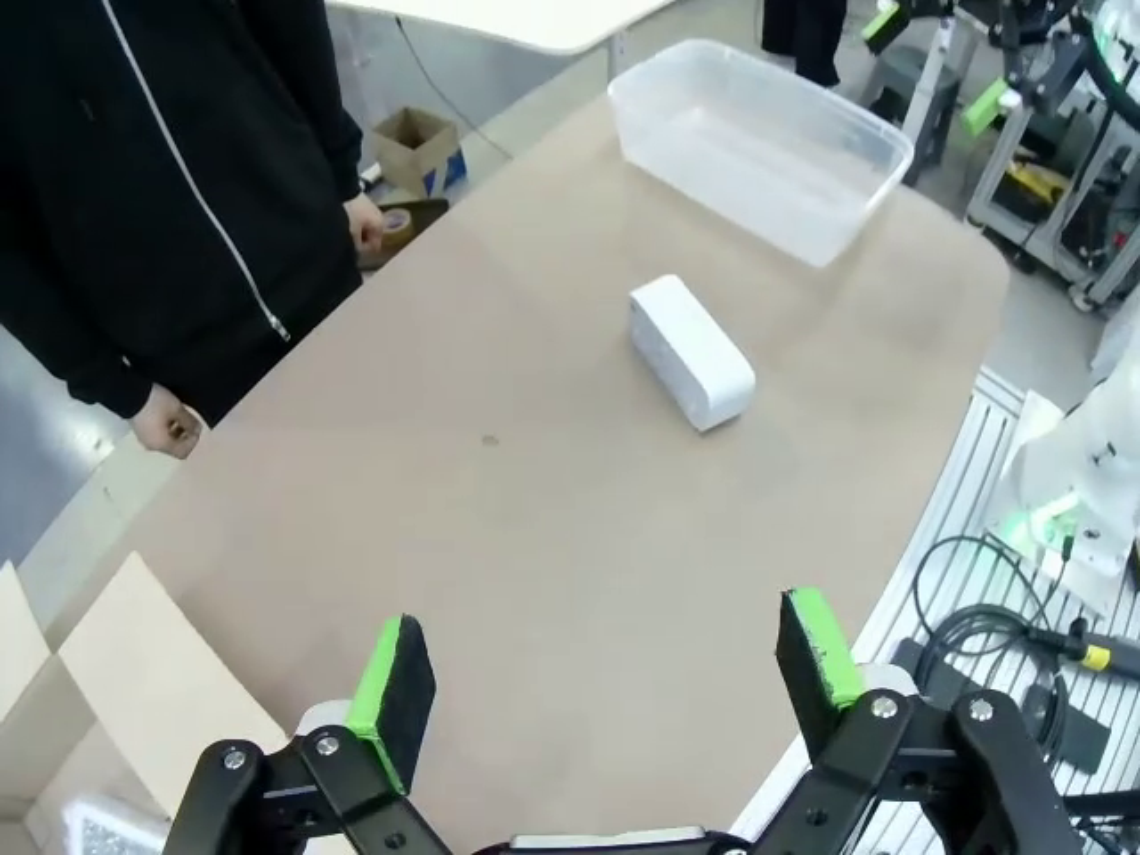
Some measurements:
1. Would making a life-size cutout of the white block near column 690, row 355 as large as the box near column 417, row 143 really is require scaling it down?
no
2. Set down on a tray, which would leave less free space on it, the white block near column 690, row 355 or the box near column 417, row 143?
the box
